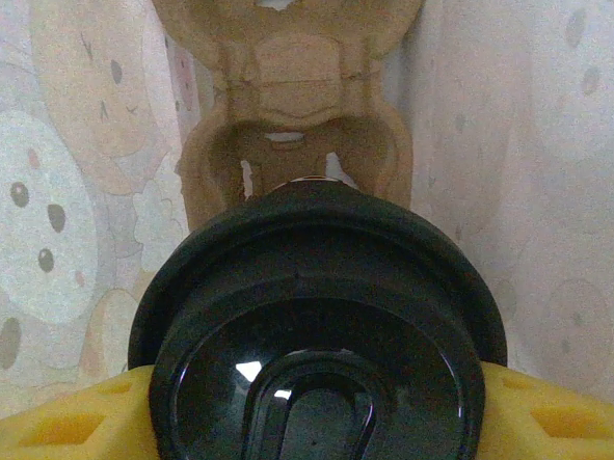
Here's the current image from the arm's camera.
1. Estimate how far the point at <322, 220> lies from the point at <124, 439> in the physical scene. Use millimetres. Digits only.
54
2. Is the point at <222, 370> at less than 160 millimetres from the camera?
yes
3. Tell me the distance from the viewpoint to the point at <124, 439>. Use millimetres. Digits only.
71
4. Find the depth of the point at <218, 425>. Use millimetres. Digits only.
76
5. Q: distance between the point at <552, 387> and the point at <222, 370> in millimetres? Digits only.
63
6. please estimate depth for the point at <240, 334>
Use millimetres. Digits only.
72
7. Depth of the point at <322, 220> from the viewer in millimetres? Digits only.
82
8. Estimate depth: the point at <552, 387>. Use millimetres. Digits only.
76
